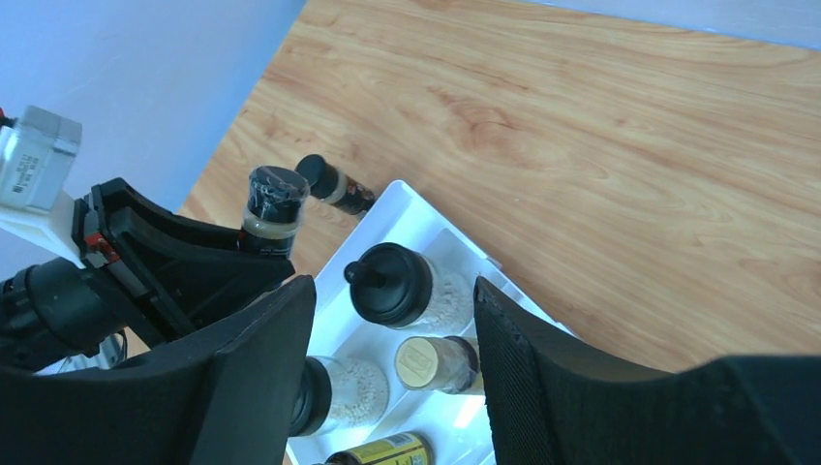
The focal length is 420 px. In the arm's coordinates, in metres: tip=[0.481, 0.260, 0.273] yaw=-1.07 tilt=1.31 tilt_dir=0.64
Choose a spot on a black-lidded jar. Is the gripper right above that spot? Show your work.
Black-lidded jar: pixel (337, 189)
Spot straight below the gripper: (539, 355)
Offset right in the image ≈ -0.161 m
Offset up in the image ≈ 0.160 m
Image right, in the arm's axes = (cos(yaw), sin(yaw)) = (cos(-1.07), sin(-1.07)) = (0.480, -0.877)
Image up, in the arm's axes = (-sin(yaw), cos(yaw)) = (0.877, 0.480)
Move = offset right × image right + offset up × image up = -0.161 × (0.480, -0.877) + 0.160 × (0.877, 0.480) = (0.063, 0.218) m
New position = tip + move = (0.481, 0.260) + (0.063, 0.218) = (0.544, 0.478) m
Length of the move = √(0.063² + 0.218²) = 0.227 m
Lined up (within 0.02 m)? 0.227 ≥ 0.02, so no
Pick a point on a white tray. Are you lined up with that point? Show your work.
White tray: pixel (403, 222)
Spot straight below the gripper: (539, 355)
Offset right in the image ≈ -0.128 m
Offset up in the image ≈ 0.148 m
Image right, in the arm's axes = (cos(yaw), sin(yaw)) = (cos(-1.07), sin(-1.07)) = (0.480, -0.877)
Image up, in the arm's axes = (-sin(yaw), cos(yaw)) = (0.877, 0.480)
Move = offset right × image right + offset up × image up = -0.128 × (0.480, -0.877) + 0.148 × (0.877, 0.480) = (0.068, 0.183) m
New position = tip + move = (0.481, 0.260) + (0.068, 0.183) = (0.549, 0.443) m
Length of the move = √(0.068² + 0.183²) = 0.195 m
Lined up (within 0.02 m)? 0.195 ≥ 0.02, so no
